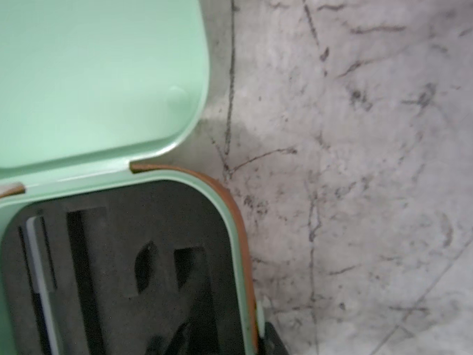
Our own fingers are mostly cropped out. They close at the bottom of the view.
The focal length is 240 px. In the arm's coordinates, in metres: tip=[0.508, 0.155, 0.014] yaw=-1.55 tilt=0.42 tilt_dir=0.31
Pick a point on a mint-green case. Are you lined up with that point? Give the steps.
Mint-green case: at (46, 91)
Spot straight below the gripper: (229, 341)
Offset right in the picture: about -0.062 m
Offset up in the picture: about 0.087 m
Picture right, in the arm's axes = (cos(yaw), sin(yaw)) = (cos(-1.55), sin(-1.55)) = (0.021, -1.000)
Picture up, in the arm's axes = (-sin(yaw), cos(yaw)) = (1.000, 0.021)
Move = offset right * picture right + offset up * picture up = -0.062 * (0.021, -1.000) + 0.087 * (1.000, 0.021) = (0.086, 0.064) m
New position = tip + move = (0.508, 0.155) + (0.086, 0.064) = (0.594, 0.219) m
Length of the move = sqrt(0.086^2 + 0.064^2) = 0.107 m
Lined up (within 0.02 m)? 0.107 >= 0.02, so no
